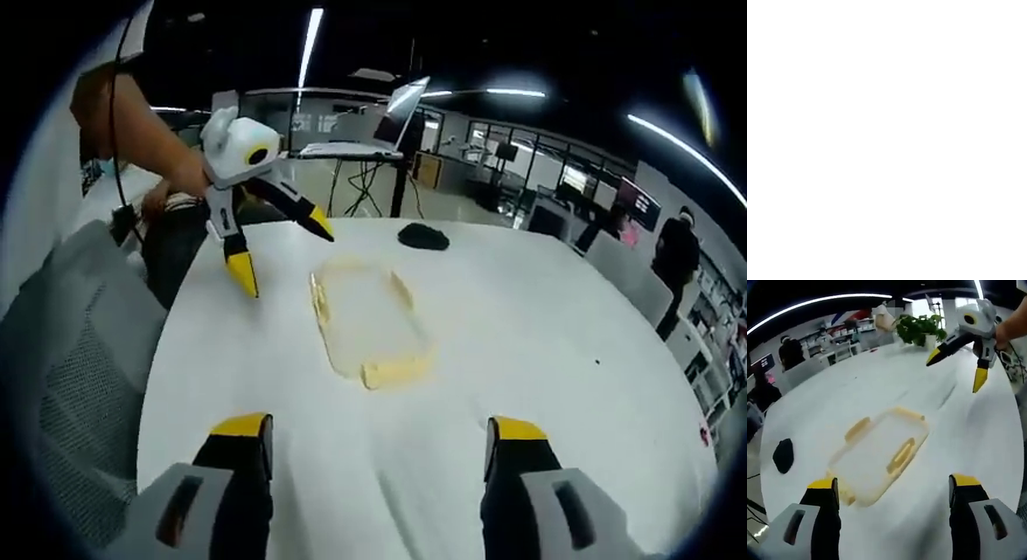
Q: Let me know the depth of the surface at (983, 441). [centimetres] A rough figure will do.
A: Roughly 17 centimeters
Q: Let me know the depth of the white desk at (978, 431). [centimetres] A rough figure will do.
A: Roughly 19 centimeters
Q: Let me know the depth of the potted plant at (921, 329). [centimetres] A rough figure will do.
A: Roughly 60 centimeters
